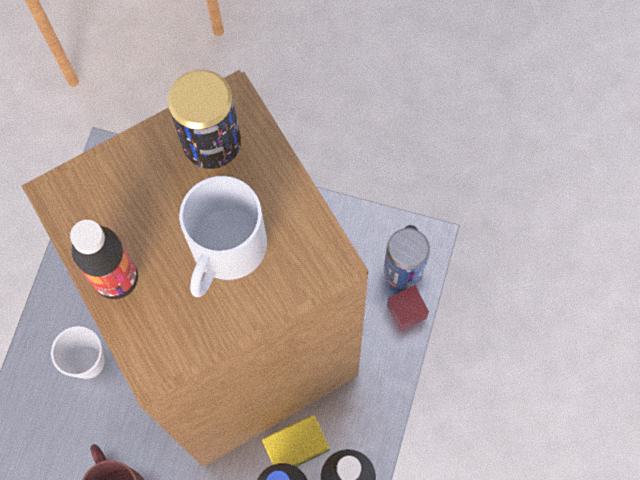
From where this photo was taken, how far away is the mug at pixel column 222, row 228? The depth is 1.23 m.
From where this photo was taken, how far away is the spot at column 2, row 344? The depth is 2.58 m.
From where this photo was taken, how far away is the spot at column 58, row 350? The depth is 1.72 m.
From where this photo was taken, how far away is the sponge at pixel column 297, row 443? The depth is 1.71 m.
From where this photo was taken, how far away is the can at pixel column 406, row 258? The depth is 1.70 m.
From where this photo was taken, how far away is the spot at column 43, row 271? The depth is 1.82 m.
